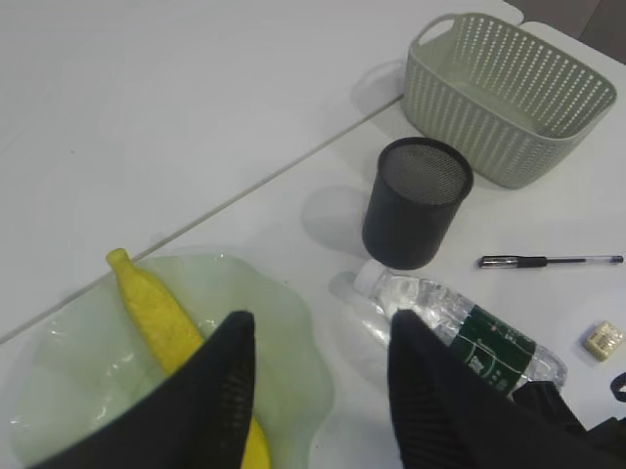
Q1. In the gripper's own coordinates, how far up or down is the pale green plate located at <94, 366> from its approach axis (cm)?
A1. Down: 17.0 centimeters

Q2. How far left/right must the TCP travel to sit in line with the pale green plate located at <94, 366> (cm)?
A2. Left: 17.4 centimeters

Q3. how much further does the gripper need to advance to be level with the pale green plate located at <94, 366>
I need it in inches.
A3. 8.2 inches

